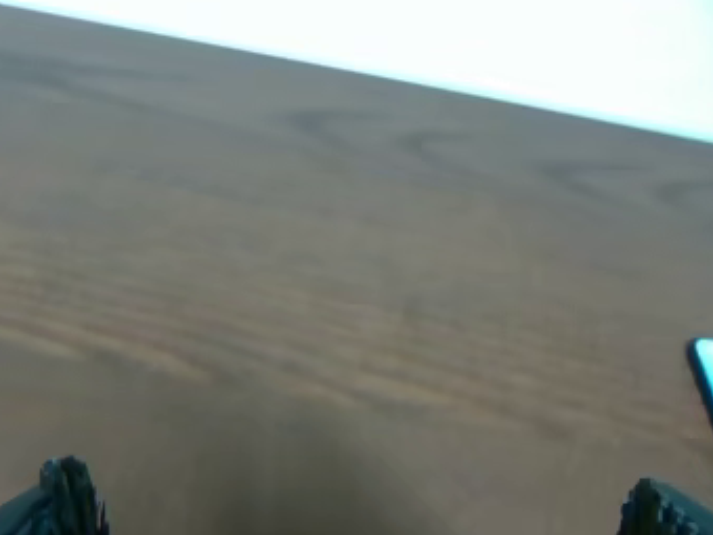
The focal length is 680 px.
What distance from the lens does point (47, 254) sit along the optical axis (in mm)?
370

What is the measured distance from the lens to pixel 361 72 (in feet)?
1.938

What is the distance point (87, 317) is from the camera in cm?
34.2

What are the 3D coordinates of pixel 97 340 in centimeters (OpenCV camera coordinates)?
(-12.6, 3.6, 33.2)

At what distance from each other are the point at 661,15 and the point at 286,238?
14.16 inches

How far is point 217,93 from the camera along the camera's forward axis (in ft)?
1.722

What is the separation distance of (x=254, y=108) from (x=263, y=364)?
24.9cm

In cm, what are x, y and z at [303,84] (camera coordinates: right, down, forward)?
(-4.4, -14.9, 55.9)

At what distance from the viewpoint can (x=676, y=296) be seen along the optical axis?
43.4 centimetres

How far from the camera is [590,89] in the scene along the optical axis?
58.4cm

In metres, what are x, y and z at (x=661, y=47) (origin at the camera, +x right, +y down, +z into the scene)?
(0.249, -0.179, 0.555)

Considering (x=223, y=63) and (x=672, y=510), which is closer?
(x=672, y=510)

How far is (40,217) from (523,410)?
0.943 feet

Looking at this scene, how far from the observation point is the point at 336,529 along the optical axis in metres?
0.281

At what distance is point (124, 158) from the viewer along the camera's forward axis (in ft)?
1.464

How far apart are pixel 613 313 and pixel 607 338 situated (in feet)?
0.082

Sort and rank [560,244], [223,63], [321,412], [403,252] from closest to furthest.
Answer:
[321,412]
[403,252]
[560,244]
[223,63]

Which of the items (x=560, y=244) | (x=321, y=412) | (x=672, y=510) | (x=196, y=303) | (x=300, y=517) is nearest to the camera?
(x=672, y=510)

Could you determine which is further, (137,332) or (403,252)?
(403,252)

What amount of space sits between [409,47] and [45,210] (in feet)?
1.064

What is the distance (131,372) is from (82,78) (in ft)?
0.936

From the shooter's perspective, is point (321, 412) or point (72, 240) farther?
point (72, 240)

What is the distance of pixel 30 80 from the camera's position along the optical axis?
0.496 m
